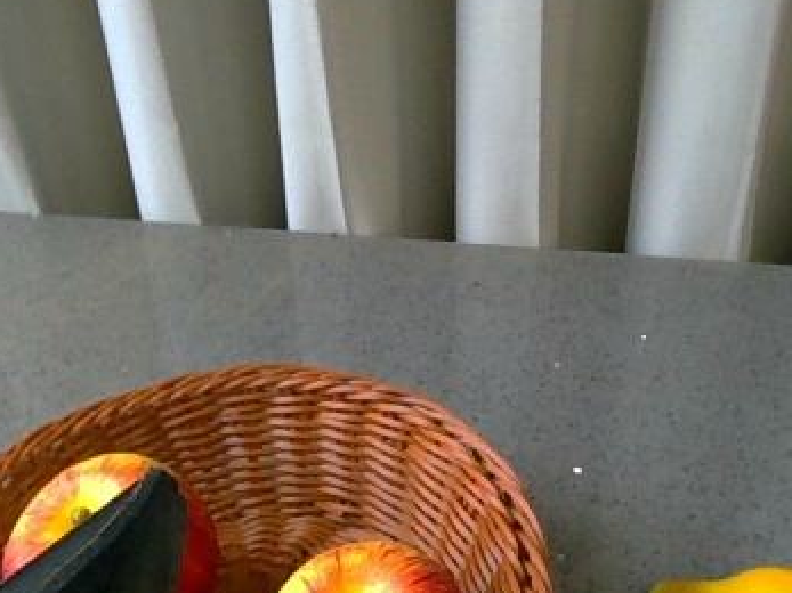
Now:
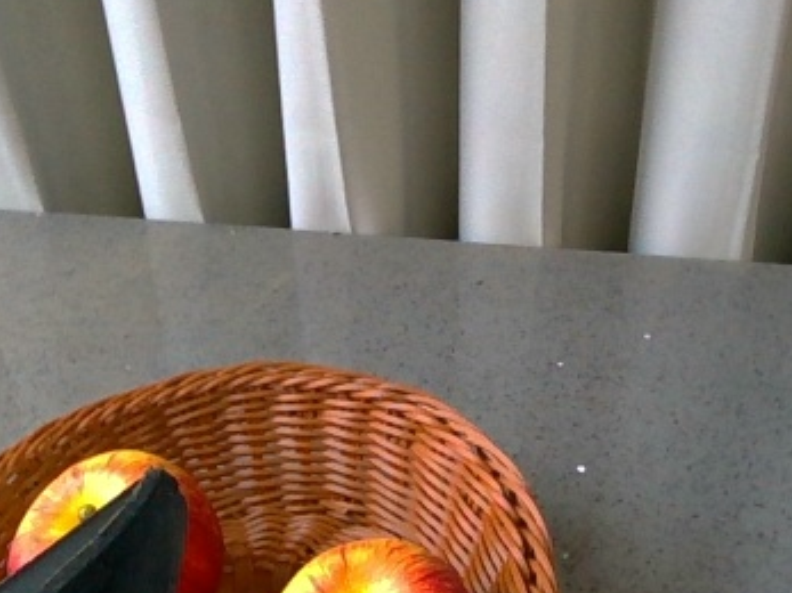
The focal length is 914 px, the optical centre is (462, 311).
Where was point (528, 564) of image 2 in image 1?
[523, 566]
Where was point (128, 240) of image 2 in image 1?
[125, 242]
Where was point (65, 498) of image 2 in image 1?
[58, 501]
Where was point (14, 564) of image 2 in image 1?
[9, 568]
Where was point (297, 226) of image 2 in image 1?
[294, 228]
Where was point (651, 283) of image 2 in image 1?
[648, 284]
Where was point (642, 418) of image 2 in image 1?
[639, 419]
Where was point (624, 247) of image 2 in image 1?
[621, 248]
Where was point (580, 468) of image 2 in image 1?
[577, 469]
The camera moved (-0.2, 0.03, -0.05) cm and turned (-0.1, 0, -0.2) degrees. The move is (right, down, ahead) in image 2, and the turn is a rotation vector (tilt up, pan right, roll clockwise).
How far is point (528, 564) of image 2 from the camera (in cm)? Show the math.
Same point in image 1: (523, 566)
Lens distortion: small
Corrected for the turn = (523, 566) rotated by (0.1, 0, 0.2) degrees = (522, 564)
Disparity in x = 522 − 528 = -6 px, too small to triangulate
Depth ≈ 31.2 cm
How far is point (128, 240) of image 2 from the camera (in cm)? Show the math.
Same point in image 1: (125, 242)
Lens distortion: small
Corrected for the turn = (125, 242) rotated by (0.1, 0, 0.2) degrees = (125, 239)
Disparity in x = 125 − 128 = -3 px, too small to triangulate
Depth ≈ 68.2 cm
